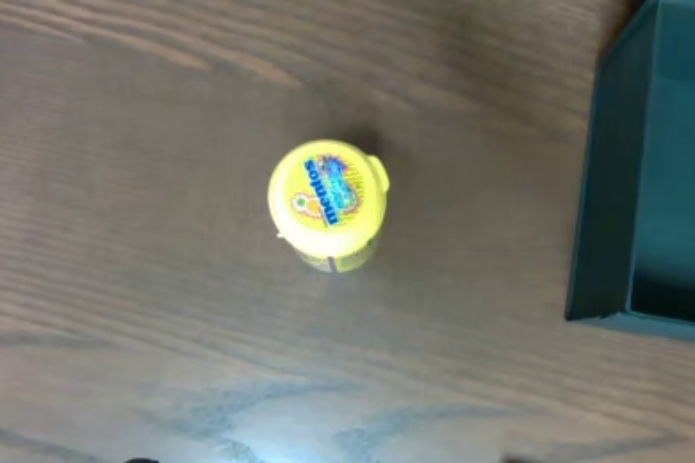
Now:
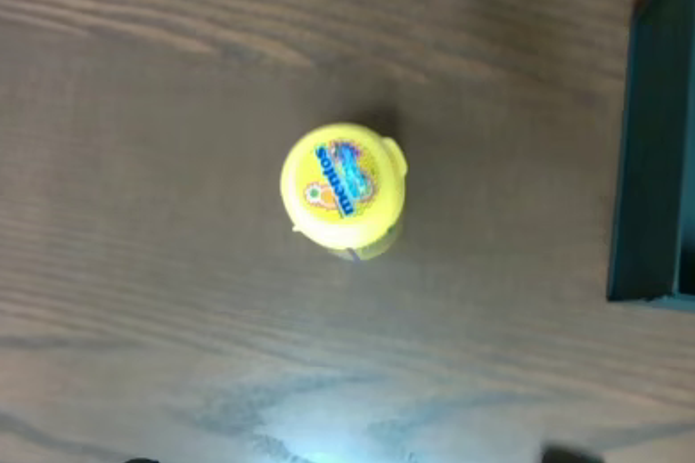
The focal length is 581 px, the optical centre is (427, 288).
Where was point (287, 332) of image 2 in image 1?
[261, 338]
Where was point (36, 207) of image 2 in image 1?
[16, 204]
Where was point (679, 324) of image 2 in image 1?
[633, 347]
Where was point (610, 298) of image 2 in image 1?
[568, 317]
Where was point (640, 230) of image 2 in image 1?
[600, 256]
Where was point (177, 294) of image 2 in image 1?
[153, 297]
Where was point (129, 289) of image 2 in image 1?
[105, 289]
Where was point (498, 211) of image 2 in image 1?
[469, 233]
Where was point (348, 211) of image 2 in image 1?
[332, 220]
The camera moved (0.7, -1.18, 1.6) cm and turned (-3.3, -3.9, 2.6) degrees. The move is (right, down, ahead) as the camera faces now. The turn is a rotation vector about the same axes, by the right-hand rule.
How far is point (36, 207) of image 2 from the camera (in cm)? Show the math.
In image 1: (16, 204)
Lens distortion: small
Without the rotation = (16, 204) rotated by (3.3, 3.9, -2.6) degrees = (65, 191)
Disparity in x = 65 - 36 = 29 px
Pixels from centre = 65 - 427 = -362 px
Depth = (focal length × move right - pixels from centre × move ahead) / disparity = (581 × 0.7 - (-362) × 1.6) / 29 = (406.7 - (-579.2)) / 29 = 985.9 / 29 = 34.0 cm
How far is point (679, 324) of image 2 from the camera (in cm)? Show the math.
In image 1: (633, 347)
Lens distortion: small
Without the rotation = (633, 347) rotated by (3.3, 3.9, -2.6) degrees = (680, 304)
Disparity in y = 304 - 324 = -20 px
Pixels from centre = 304 - 288 = 16 px
Depth = (focal length × move down - pixels from centre × move ahead) / disparity = (581 × (-1.18) - 16 × 1.6) / (-20) = (-685.58 - 25.6) / (-20) = -711.18 / (-20) = 35.6 cm
